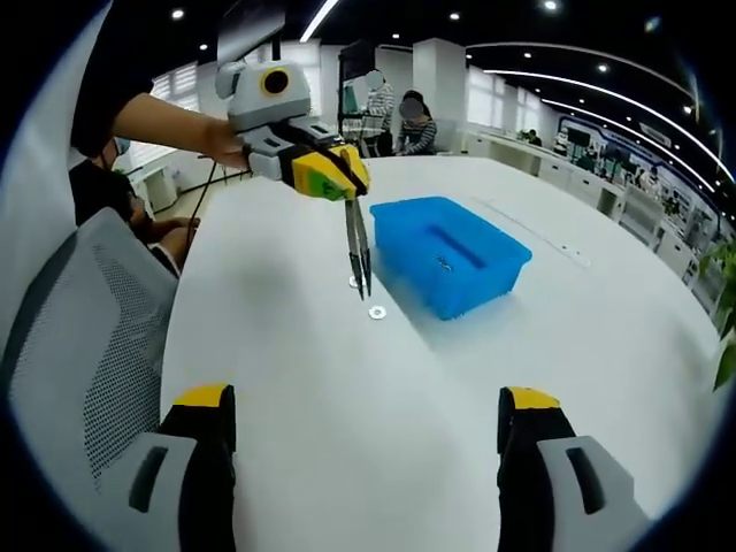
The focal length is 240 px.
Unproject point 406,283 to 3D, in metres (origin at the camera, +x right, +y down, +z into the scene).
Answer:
(0.039, 0.004, 0.253)

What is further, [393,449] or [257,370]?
[257,370]

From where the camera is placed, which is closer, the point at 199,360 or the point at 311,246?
the point at 199,360

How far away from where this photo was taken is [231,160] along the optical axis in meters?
0.201

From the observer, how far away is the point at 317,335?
0.655 ft

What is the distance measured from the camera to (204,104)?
95.17 inches

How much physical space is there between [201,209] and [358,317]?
315.3 cm

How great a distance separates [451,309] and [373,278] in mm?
94

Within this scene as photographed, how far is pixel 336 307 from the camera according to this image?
0.227 metres

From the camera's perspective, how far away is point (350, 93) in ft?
4.753

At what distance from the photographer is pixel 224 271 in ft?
0.885

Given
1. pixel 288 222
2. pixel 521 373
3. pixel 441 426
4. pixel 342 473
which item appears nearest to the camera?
pixel 342 473

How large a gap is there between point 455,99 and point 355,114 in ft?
9.372

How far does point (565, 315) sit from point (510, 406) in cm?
20.2

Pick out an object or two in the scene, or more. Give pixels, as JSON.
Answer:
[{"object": "grey mesh-backed chair", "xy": [81, 345]}]

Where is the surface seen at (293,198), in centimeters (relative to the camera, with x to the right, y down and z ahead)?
(-15.7, -16.9, 46.5)

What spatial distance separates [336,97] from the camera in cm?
326.7

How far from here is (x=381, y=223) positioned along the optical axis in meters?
0.273
